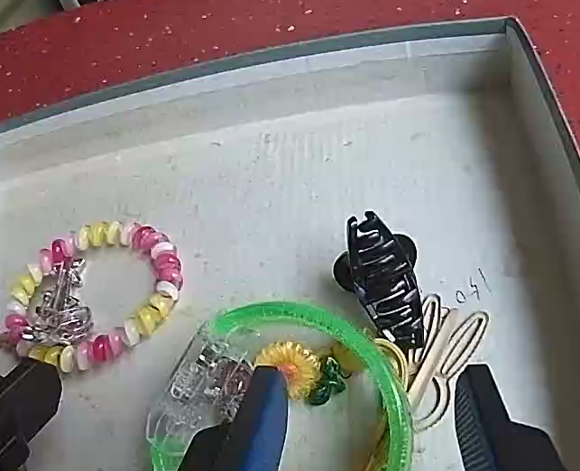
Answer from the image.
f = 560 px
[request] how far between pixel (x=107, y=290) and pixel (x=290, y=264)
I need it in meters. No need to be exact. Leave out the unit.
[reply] 0.08
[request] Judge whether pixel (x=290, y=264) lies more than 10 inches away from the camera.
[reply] No
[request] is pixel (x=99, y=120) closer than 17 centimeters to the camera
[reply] No
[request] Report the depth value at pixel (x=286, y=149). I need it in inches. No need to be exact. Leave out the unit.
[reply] 9
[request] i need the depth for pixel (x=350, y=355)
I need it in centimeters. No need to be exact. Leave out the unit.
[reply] 16
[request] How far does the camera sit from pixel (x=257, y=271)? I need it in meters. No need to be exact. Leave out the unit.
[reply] 0.20
